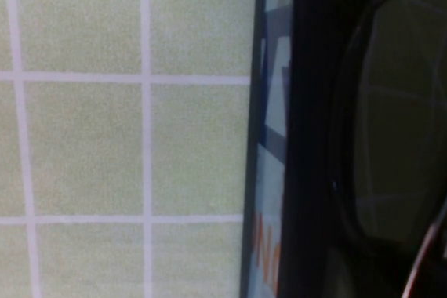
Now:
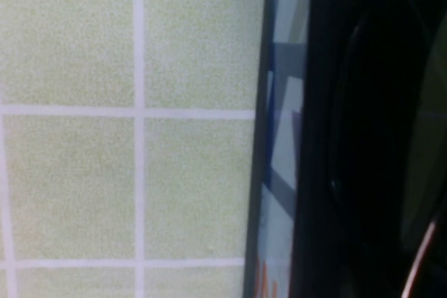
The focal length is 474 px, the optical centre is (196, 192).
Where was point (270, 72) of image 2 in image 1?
[263, 40]
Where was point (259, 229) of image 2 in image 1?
[255, 186]
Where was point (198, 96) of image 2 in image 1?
[198, 63]
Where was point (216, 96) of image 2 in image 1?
[215, 63]
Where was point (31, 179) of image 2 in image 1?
[49, 140]
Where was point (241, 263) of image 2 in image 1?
[240, 220]
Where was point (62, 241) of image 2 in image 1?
[77, 198]
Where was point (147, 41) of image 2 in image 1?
[152, 13]
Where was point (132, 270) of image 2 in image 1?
[140, 225]
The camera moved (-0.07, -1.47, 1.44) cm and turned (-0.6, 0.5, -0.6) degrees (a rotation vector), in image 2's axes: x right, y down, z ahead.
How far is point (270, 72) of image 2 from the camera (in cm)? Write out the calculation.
Same point in image 1: (263, 40)
Lens distortion: small
Corrected for the turn = (263, 40) rotated by (0.6, -0.5, 0.6) degrees = (261, 35)
Disparity in y = 35 − 72 = -37 px
Pixels from centre = 35 − 192 = -157 px
Depth = (focal length × move down − pixels from centre × move ahead) / disparity = (474 × (-1.47) − (-157) × 1.44) / (-37) = (-696.78 − (-226.08)) / (-37) = -470.7 / (-37) = 12.7 cm
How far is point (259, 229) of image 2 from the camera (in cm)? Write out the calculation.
Same point in image 1: (255, 186)
Lens distortion: small
Corrected for the turn = (255, 186) rotated by (0.6, -0.5, 0.6) degrees = (251, 182)
Disparity in y = 182 − 229 = -47 px
Pixels from centre = 182 − 192 = -10 px
Depth = (focal length × move down − pixels from centre × move ahead) / disparity = (474 × (-1.47) − (-10) × 1.44) / (-47) = (-696.78 − (-14.4)) / (-47) = -682.38 / (-47) = 14.5 cm
